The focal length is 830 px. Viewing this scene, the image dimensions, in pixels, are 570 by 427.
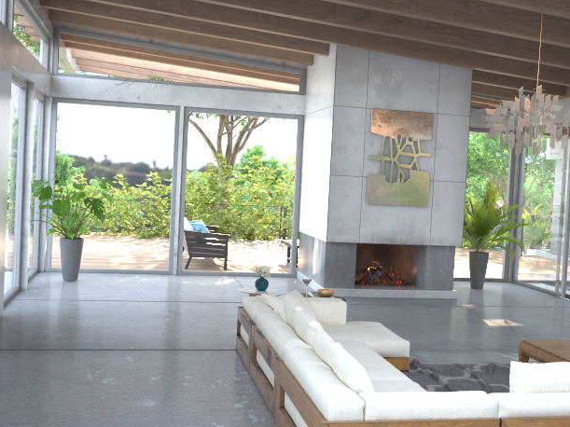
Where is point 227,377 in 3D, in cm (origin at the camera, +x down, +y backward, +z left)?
(133, -680, 47)

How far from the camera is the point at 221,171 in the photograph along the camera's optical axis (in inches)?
530

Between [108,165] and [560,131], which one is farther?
[108,165]

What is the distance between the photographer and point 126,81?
13.1 metres

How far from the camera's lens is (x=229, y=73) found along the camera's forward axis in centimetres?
1340

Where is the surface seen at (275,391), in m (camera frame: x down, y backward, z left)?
(1.20, -5.60, 0.06)

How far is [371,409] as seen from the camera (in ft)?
14.0

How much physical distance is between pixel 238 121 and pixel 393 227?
3.32 metres

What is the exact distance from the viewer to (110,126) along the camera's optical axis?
1314 cm

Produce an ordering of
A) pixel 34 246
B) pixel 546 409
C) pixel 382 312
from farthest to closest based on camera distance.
pixel 34 246 > pixel 382 312 > pixel 546 409

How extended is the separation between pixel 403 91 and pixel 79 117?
5033 millimetres

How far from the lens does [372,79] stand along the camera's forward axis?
457 inches

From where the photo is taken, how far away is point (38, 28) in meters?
11.6

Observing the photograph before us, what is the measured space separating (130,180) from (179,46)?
2.26 meters

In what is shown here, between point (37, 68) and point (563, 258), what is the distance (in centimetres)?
814

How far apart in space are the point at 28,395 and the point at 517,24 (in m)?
6.13

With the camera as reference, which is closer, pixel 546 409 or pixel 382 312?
pixel 546 409

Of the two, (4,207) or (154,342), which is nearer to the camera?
(154,342)

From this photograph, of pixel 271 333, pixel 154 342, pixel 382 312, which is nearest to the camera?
pixel 271 333

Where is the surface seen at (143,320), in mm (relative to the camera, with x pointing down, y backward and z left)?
(1171, -9228, 1546)

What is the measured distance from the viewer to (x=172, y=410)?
5.80 metres

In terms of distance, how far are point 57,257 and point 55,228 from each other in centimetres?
45

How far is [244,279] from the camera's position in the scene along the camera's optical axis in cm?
1318
